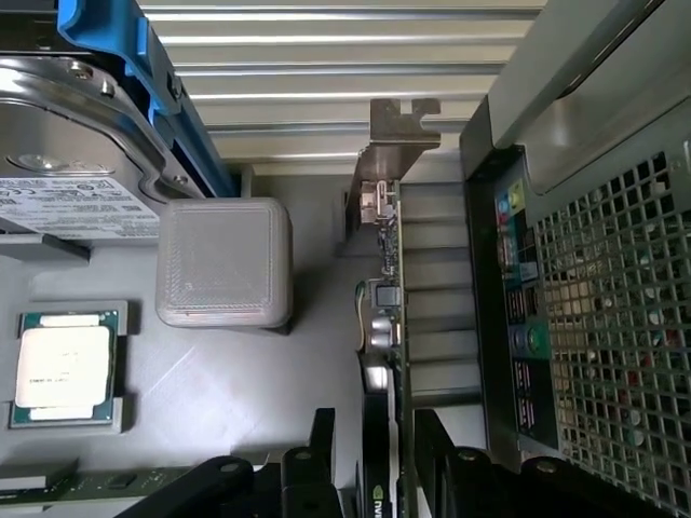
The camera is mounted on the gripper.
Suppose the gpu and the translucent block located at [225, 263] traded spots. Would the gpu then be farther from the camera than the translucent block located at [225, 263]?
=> no
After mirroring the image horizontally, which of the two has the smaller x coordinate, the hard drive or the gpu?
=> the gpu
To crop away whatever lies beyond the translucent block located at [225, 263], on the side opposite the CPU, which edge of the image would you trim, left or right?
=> right
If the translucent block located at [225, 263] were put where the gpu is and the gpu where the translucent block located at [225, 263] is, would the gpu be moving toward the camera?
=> yes
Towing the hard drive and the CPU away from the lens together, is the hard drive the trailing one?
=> yes
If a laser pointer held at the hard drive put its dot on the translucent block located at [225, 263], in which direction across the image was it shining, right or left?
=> right
